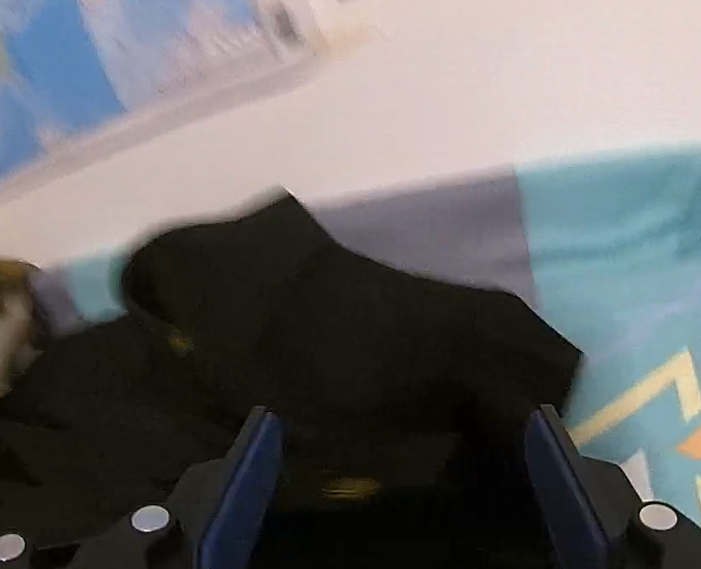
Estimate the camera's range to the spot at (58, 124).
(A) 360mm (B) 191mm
(A) 360mm
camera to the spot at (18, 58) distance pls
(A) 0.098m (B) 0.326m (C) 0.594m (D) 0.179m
(B) 0.326m
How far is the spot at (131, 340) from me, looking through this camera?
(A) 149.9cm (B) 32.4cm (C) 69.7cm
(B) 32.4cm
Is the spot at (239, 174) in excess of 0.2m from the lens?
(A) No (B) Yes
(B) Yes
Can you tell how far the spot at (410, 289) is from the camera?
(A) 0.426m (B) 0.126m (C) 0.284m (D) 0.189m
(C) 0.284m
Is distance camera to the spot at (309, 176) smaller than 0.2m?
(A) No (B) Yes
(A) No
